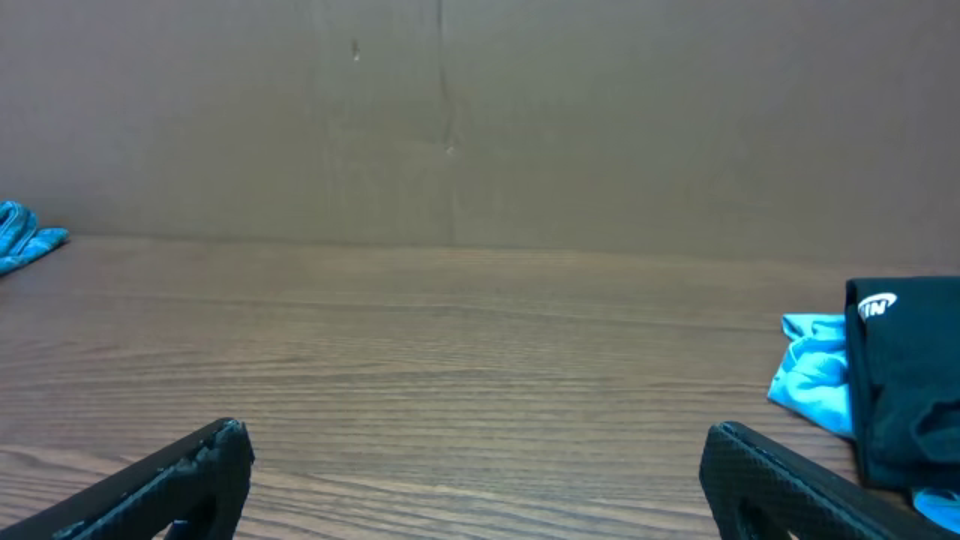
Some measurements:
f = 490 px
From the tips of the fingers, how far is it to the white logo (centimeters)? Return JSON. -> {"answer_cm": 38.9}
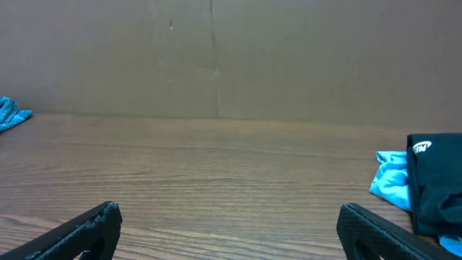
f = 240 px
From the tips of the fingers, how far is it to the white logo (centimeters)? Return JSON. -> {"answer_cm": 38.9}
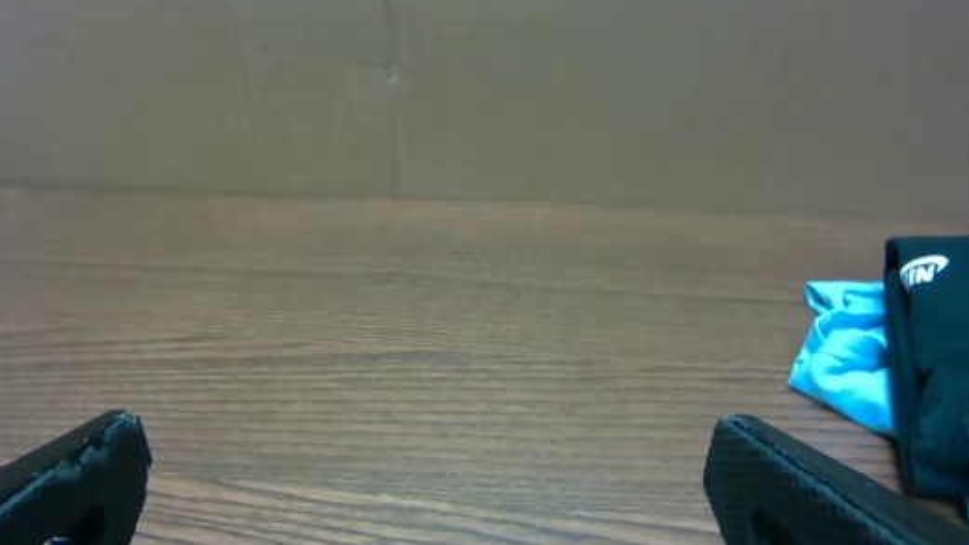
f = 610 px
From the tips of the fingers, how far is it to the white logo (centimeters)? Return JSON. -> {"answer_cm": 38.9}
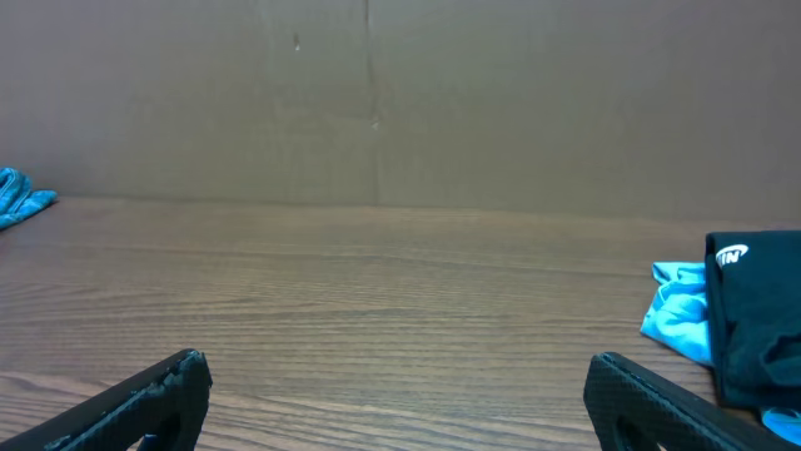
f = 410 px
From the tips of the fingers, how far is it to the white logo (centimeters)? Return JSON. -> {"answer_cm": 38.9}
